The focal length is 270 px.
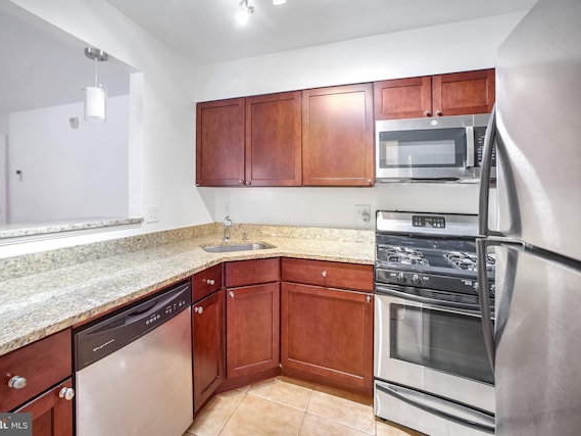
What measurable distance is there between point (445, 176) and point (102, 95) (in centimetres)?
206

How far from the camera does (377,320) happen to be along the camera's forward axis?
1.58m

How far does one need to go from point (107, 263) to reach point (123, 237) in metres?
0.29

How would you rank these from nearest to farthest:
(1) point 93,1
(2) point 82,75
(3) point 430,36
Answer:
(1) point 93,1, (3) point 430,36, (2) point 82,75

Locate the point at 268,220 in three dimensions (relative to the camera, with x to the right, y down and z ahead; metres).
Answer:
(-0.20, 0.02, 2.49)

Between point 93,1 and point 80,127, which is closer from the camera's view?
point 93,1

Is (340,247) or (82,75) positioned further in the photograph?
(82,75)

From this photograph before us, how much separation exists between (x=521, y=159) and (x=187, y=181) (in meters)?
2.21

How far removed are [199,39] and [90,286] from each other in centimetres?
185

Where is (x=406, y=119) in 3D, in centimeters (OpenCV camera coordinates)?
(73, -62, 173)

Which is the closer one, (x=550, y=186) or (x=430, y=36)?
(x=550, y=186)

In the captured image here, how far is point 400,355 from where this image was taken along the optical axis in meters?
1.54

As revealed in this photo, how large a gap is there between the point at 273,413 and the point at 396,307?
96 centimetres

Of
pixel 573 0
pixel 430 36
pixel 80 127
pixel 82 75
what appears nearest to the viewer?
pixel 573 0

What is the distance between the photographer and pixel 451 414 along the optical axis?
1416mm

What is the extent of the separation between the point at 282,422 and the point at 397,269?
109cm

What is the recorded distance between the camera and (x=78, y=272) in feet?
4.42

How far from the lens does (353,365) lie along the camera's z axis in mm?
1678

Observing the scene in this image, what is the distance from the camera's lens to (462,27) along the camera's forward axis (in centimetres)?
186

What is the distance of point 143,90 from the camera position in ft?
6.18

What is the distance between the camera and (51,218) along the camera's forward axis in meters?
3.64

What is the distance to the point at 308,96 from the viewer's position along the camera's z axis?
2.02 m

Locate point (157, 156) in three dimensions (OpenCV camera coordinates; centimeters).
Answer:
(-98, -45, 201)
